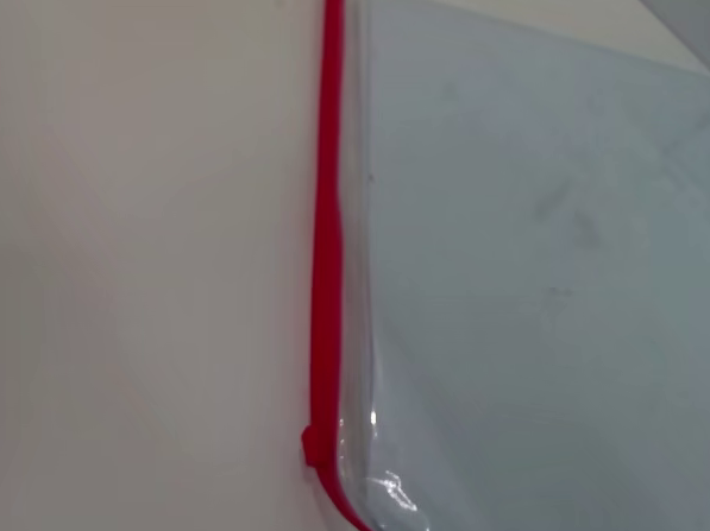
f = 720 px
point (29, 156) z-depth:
0.252 metres
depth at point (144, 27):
0.295 metres
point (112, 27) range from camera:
0.289 metres
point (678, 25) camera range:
0.429 metres
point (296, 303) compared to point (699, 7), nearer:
point (296, 303)
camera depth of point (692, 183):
0.362 metres
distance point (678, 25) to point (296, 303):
0.315 metres
